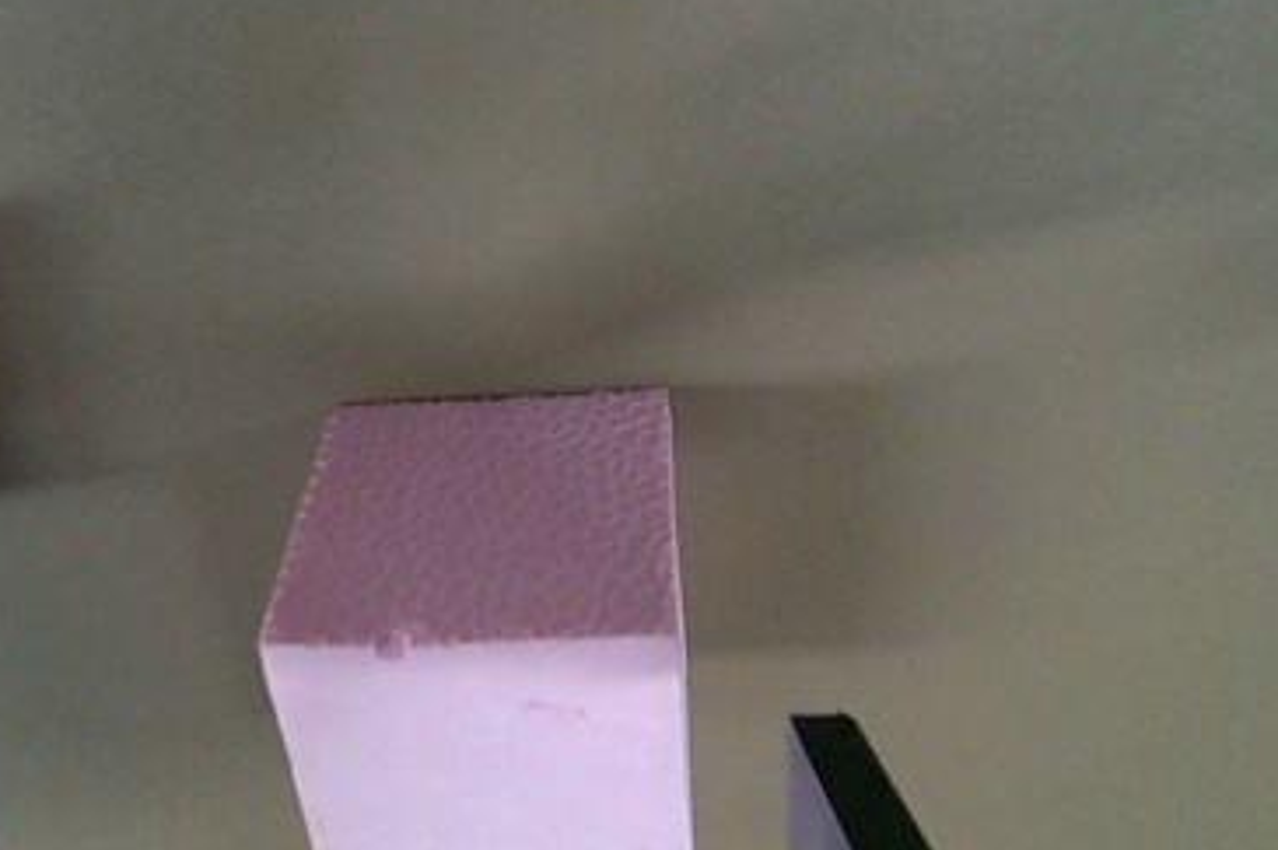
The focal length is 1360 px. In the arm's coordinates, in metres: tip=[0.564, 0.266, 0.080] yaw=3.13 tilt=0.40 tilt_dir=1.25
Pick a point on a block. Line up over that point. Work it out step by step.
Block: at (477, 606)
Where the gripper would land: (425, 583)
Error right in the picture ≈ 0.007 m
Error up in the picture ≈ -0.003 m
Picture right, in the arm's axes = (cos(yaw), sin(yaw)) = (cos(3.13), sin(3.13)) = (-1.000, 0.012)
Picture up, in the arm's axes = (-sin(yaw), cos(yaw)) = (-0.012, -1.000)
Move = error right · picture right + error up · picture up = 0.007 · (-1.000, 0.012) + (-0.003) · (-0.012, -1.000) = (-0.007, 0.003) m
Target = tip + move = (0.564, 0.266) + (-0.007, 0.003) = (0.557, 0.269) m
Length of the move = √((-0.007)² + 0.003²) = 0.008 m
Lined up to begin with (within 0.02 m)? 0.008 < 0.02, so yes
